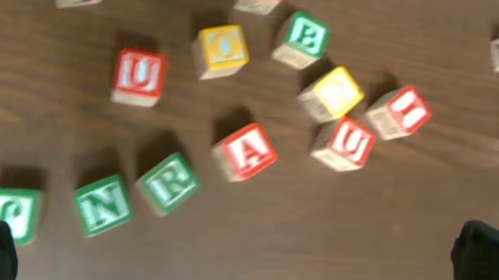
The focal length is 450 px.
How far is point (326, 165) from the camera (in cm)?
35.0
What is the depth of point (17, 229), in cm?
25.4
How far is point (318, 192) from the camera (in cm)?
34.4
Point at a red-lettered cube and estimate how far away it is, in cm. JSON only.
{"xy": [137, 87], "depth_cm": 29.3}
